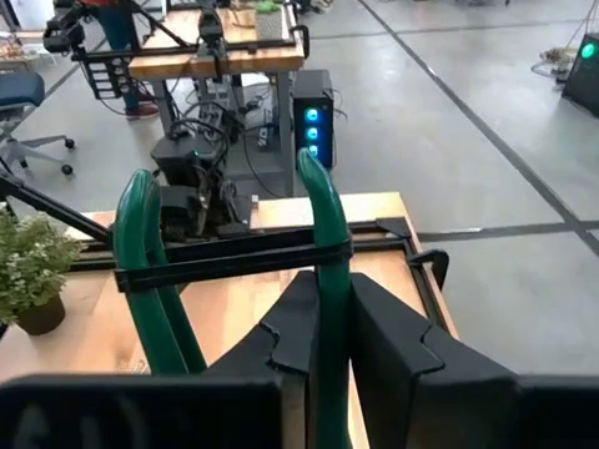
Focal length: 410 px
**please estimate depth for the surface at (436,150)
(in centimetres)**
~274.0 centimetres

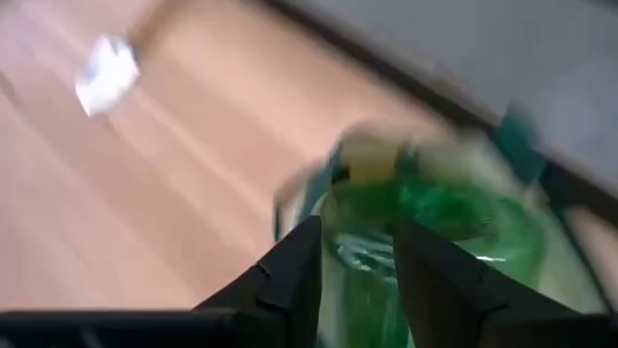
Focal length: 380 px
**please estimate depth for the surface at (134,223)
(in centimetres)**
~32.6 centimetres

